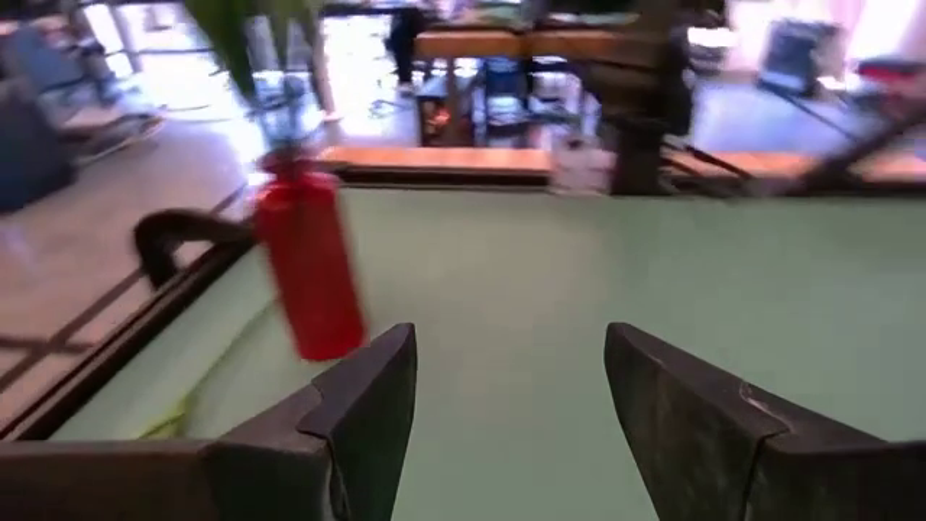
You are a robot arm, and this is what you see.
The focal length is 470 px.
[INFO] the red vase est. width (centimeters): 5
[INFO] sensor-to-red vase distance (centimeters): 26
